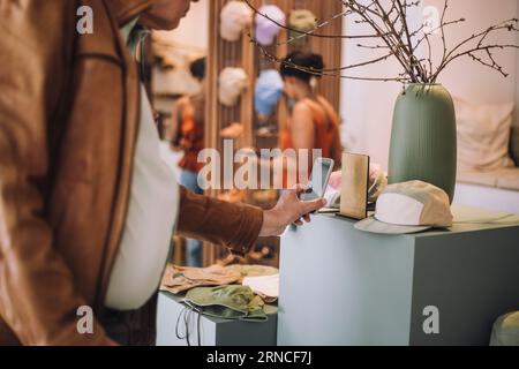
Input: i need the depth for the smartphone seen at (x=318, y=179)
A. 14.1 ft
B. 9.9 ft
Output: B. 9.9 ft
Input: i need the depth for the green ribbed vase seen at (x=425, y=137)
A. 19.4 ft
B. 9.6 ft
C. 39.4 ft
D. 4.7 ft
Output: B. 9.6 ft
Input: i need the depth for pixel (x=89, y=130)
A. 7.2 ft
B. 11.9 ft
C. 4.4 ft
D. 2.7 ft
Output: A. 7.2 ft
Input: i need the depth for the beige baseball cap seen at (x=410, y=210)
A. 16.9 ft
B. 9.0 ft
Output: B. 9.0 ft
